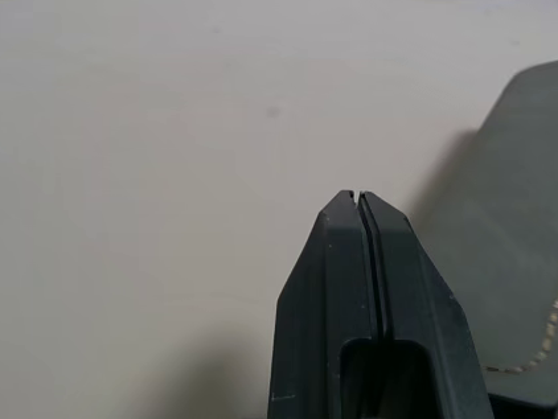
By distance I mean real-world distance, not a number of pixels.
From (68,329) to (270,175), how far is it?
0.094m

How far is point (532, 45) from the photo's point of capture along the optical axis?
29.6 centimetres

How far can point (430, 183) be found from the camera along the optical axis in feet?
0.673

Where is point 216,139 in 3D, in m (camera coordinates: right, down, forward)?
(-0.029, -0.032, 0.235)

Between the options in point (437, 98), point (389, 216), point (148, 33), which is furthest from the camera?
point (148, 33)

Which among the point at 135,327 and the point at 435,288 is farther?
the point at 135,327

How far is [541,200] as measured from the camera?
136mm

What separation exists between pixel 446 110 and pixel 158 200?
141 mm

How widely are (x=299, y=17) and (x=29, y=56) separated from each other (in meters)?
0.166

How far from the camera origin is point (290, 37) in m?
0.314

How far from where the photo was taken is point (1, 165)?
0.226 m

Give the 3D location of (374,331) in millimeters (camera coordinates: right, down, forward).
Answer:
(14, 18, 78)

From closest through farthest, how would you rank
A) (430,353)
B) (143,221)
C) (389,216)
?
(430,353) < (389,216) < (143,221)

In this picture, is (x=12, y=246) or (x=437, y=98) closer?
(x=12, y=246)

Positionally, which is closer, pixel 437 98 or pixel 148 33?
pixel 437 98

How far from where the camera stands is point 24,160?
0.228m

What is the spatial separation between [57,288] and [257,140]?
4.03 inches

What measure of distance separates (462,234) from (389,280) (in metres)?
0.058

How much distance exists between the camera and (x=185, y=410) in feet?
0.461

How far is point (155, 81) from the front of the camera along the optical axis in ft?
0.911

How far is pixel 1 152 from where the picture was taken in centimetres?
23.3

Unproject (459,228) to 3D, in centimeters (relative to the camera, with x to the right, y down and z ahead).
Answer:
(4.8, 0.5, 13.9)
